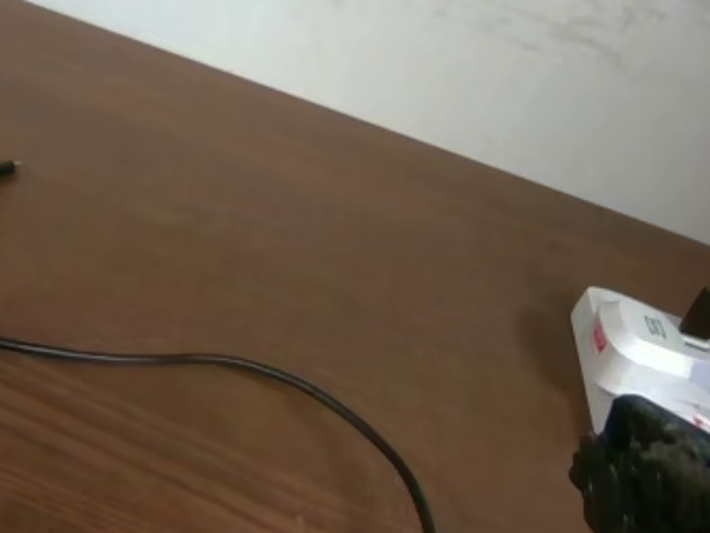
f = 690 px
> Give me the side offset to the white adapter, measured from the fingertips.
7.2 inches right
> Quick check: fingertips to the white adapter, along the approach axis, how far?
About 7.9 inches
